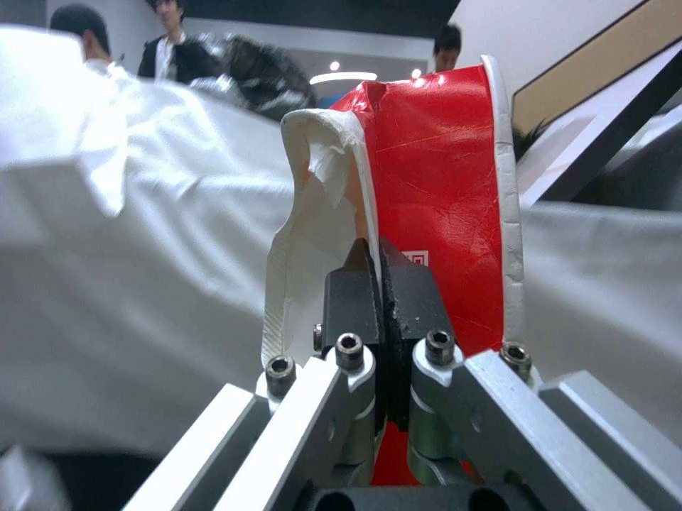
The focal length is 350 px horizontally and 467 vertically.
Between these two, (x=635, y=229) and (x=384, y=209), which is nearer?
(x=384, y=209)

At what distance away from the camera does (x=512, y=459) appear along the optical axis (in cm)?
6.8

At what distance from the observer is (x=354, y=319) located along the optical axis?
10.5 cm

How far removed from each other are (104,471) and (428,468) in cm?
42.0

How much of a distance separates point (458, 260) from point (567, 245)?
23.3 cm

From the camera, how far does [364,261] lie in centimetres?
13.0

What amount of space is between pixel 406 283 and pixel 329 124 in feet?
0.201

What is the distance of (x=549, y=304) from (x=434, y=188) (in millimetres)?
223

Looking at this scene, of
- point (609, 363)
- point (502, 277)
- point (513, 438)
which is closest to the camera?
point (513, 438)

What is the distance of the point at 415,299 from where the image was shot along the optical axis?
111 mm

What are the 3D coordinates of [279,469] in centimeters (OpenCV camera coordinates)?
(-1.1, 2.9, 6.3)

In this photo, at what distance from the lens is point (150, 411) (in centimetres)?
36.2

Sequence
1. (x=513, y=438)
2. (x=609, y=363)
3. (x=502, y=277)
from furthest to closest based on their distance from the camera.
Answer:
1. (x=609, y=363)
2. (x=502, y=277)
3. (x=513, y=438)

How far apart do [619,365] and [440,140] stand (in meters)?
0.264

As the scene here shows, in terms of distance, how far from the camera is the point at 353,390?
8.8cm

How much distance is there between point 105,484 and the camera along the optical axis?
37.7 centimetres

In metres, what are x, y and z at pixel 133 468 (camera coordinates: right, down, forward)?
(-0.228, 0.175, 0.378)

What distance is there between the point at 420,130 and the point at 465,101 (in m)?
0.023

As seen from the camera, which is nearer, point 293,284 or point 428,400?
point 428,400

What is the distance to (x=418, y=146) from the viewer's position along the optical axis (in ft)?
0.540

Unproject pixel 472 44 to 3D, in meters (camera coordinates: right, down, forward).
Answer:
(1.028, -1.246, 2.733)

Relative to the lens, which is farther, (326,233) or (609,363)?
(609,363)

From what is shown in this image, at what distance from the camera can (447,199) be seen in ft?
0.525
